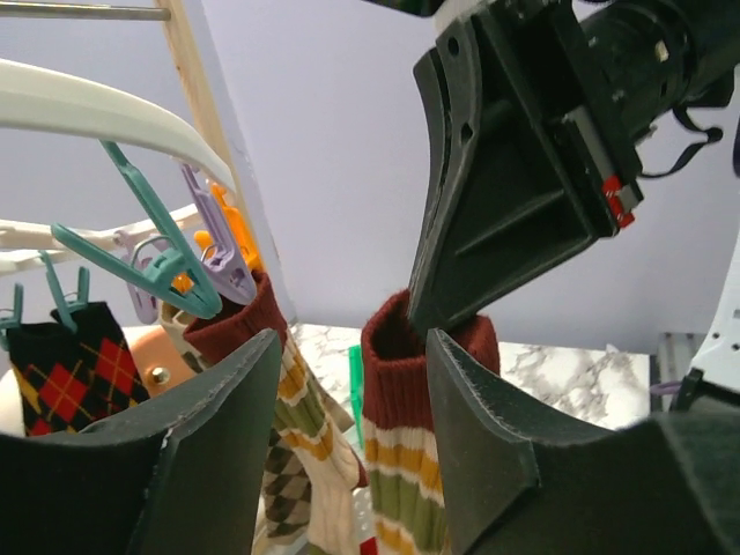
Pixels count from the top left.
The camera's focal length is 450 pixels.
Viewing this image upside down (turned, not mirrored), which side of the held sock at <428, 464> is the red-black argyle sock at <69, 370> on, left or right? right
To drag a cursor across this photo from the held sock at <428, 464> to the red-black argyle sock at <69, 370>, which way would you move the mouse, left or right? left
To touch the red-black argyle sock at <69, 370>, would the camera have to travel farther than the held sock at <428, 464> is from it? yes
